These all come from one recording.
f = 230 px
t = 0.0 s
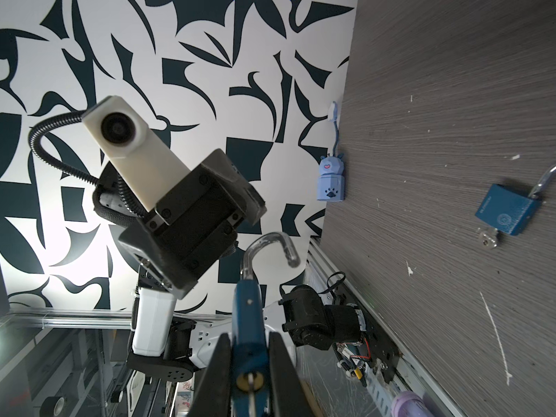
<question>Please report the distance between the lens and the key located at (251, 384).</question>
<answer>roughly 6.6 cm</answer>
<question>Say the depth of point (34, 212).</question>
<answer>roughly 57.4 cm</answer>
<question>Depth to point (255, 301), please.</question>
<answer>roughly 9.6 cm</answer>
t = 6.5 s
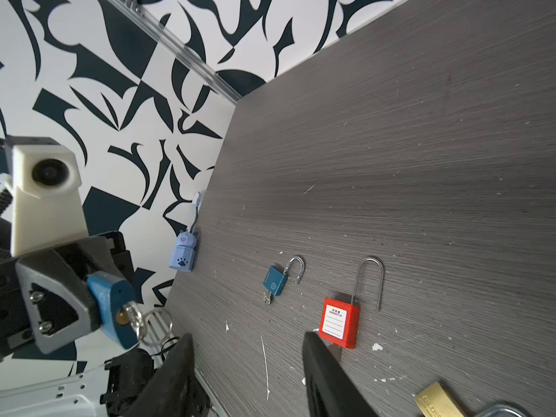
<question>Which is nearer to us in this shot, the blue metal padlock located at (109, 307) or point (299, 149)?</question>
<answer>the blue metal padlock located at (109, 307)</answer>
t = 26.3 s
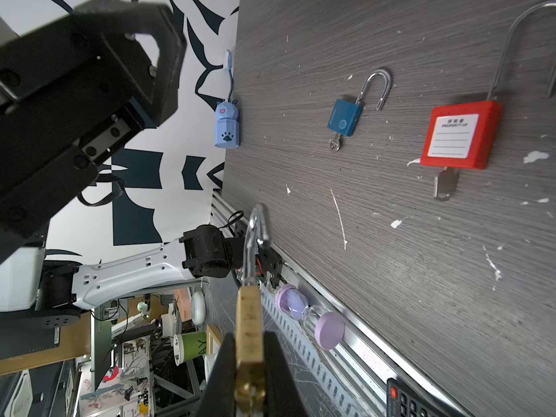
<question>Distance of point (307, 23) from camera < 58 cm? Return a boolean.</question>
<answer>true</answer>
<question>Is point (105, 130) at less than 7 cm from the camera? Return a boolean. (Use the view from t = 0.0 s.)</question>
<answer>false</answer>
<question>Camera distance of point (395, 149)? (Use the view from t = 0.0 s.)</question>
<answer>roughly 42.0 cm</answer>
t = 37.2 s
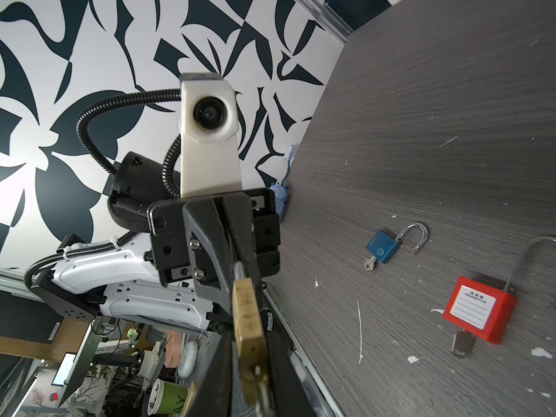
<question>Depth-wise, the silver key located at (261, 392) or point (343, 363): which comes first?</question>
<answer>the silver key located at (261, 392)</answer>
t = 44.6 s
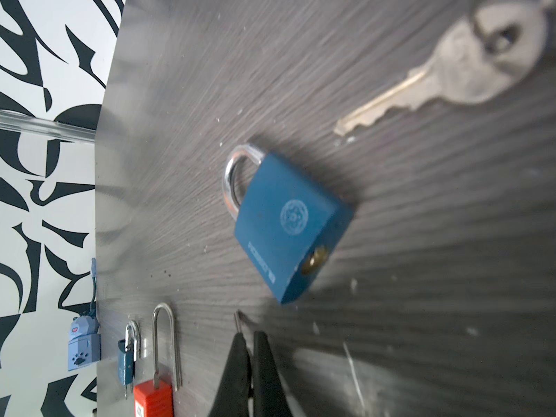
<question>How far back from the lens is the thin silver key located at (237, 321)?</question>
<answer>roughly 11.3 cm</answer>
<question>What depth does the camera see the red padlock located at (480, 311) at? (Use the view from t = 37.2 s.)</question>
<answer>roughly 24.4 cm</answer>
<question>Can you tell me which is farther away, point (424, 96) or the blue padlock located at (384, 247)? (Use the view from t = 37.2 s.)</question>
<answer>point (424, 96)</answer>
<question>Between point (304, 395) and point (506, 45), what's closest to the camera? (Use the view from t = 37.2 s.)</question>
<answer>point (304, 395)</answer>
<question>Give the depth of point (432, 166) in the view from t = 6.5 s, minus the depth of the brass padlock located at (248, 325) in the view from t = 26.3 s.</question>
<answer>23.1 cm</answer>
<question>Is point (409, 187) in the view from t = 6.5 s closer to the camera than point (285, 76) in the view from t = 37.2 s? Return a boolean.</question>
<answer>true</answer>
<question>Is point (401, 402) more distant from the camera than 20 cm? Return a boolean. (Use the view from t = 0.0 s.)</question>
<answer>true</answer>
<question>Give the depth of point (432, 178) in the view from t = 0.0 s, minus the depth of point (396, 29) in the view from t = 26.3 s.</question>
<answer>8.5 cm</answer>
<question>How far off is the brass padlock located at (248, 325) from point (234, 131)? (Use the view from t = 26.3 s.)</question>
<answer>roughly 52.7 cm</answer>
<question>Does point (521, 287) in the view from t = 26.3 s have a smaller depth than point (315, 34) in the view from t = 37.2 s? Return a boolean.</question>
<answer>true</answer>
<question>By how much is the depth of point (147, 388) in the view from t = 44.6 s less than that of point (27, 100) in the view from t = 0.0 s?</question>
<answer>34.6 cm</answer>
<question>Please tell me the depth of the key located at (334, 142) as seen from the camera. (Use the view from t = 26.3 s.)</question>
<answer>roughly 32.1 cm</answer>
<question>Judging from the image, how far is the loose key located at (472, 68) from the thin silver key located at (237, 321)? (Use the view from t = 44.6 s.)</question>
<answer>roughly 11.6 cm</answer>
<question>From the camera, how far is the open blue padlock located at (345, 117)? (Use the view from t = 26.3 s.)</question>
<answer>roughly 29.9 cm</answer>
